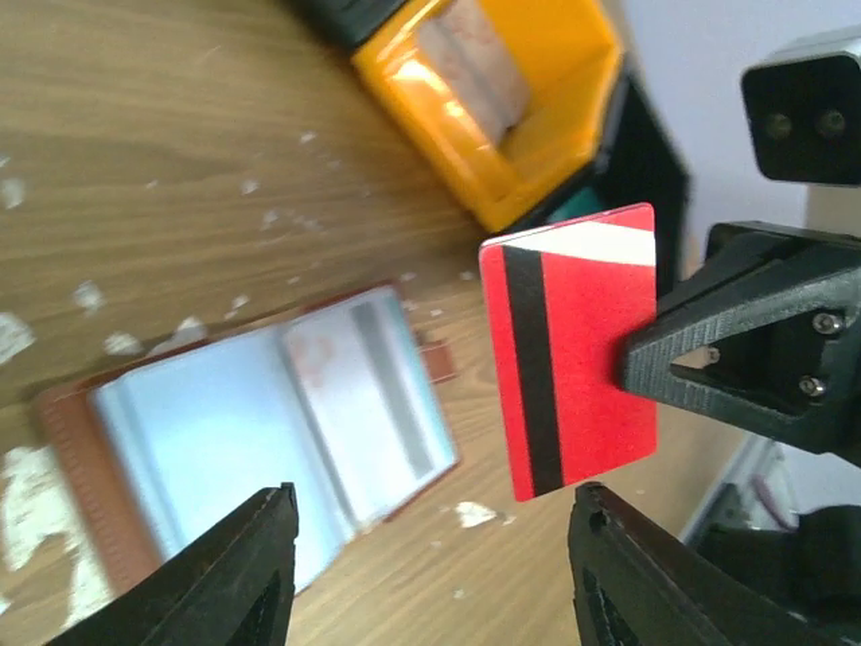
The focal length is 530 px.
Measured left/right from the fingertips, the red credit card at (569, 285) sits 39 mm to the right.
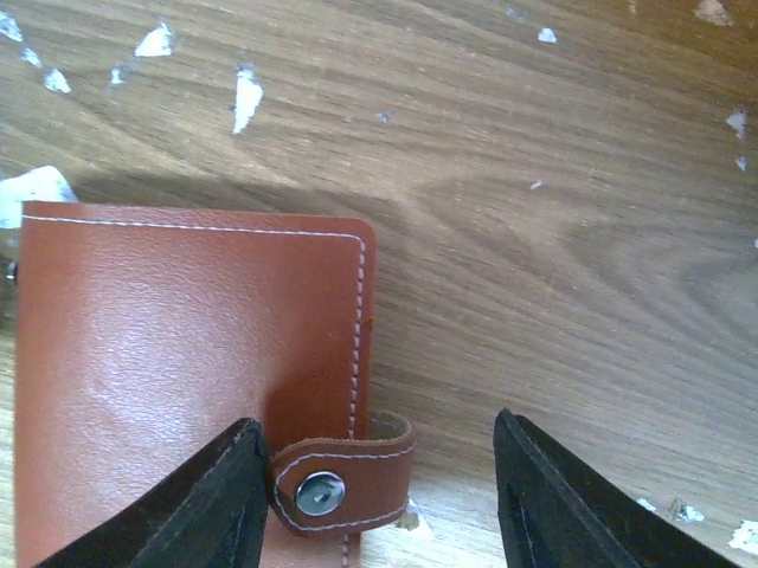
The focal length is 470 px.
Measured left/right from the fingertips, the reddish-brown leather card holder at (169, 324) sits 44 mm to the left.
